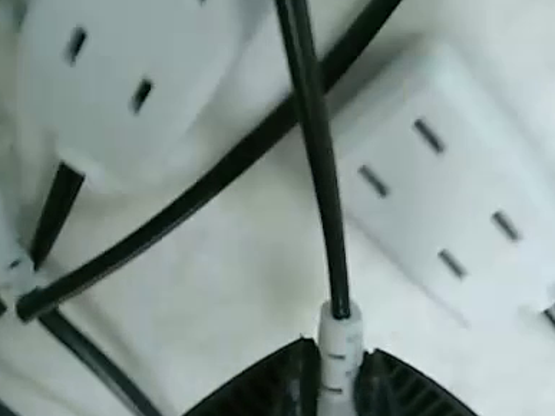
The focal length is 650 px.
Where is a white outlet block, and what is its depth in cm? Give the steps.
Pixel: (445, 181)
Edges: (391, 257), (524, 135)
Apparent size = √((524 - 391)² + (257 - 135)²) = 180 px
Real size ≈ 3.4 cm
Distance from the camera = focal length · real size / apparent size = 650 · 3.4 / 180 = 12.3 cm
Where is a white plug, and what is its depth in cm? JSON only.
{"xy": [135, 27], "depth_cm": 10.5}
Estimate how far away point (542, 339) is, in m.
0.16
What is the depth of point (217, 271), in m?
0.15
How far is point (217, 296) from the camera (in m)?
0.16
